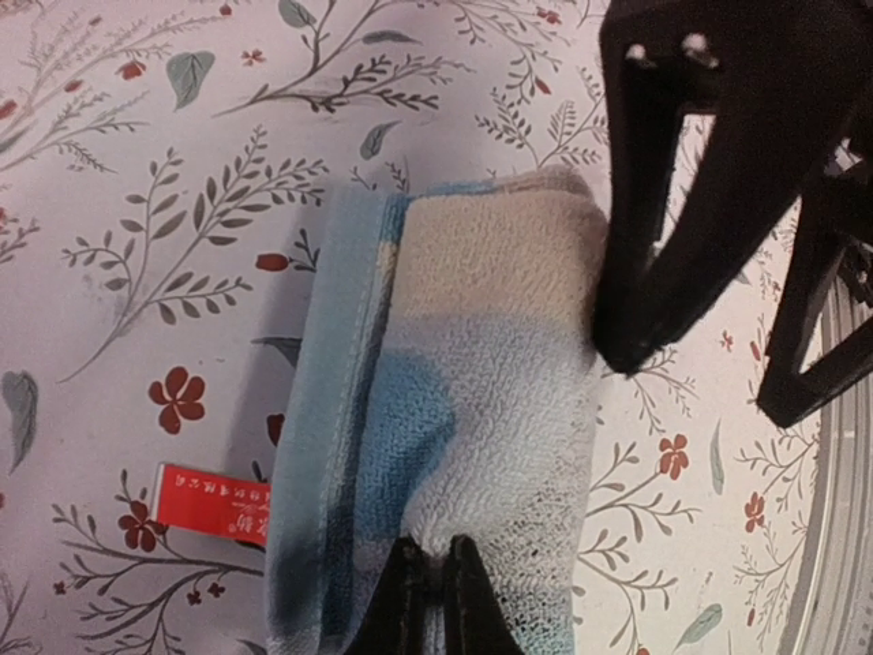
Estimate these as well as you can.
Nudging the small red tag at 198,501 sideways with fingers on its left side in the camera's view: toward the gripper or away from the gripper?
toward the gripper
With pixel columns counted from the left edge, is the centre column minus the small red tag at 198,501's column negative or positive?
positive
